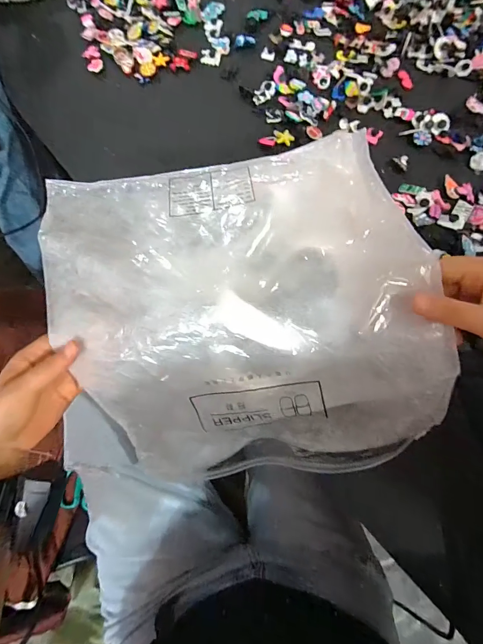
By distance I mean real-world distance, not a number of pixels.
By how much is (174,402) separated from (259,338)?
11.2 cm

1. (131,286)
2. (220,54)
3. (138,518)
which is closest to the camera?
(131,286)

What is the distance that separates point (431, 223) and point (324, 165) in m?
0.186

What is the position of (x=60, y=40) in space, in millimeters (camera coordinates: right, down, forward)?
(-297, -462, 533)

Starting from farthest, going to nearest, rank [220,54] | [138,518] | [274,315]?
[220,54] > [138,518] > [274,315]

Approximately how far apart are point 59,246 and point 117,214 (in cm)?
6.1

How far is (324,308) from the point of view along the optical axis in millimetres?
253

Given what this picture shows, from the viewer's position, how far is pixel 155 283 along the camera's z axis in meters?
0.284

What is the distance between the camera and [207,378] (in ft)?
0.959

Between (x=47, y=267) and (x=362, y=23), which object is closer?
(x=47, y=267)

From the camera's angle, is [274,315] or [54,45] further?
[54,45]

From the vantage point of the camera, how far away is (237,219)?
11.49 inches

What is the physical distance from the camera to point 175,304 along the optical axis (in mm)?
275

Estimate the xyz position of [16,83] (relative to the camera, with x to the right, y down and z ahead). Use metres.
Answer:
(-0.360, -0.384, 0.526)

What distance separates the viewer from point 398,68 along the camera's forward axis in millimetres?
481

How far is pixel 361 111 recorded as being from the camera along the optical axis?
474mm

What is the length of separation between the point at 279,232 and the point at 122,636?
1.705ft

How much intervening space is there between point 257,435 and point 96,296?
0.713 ft

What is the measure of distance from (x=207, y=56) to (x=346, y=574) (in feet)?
2.520

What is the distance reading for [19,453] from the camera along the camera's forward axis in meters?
0.307

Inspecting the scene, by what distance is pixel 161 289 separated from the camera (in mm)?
281

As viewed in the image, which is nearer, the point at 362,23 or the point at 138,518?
the point at 138,518

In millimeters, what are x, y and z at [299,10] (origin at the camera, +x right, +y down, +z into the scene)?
(99, -530, 538)
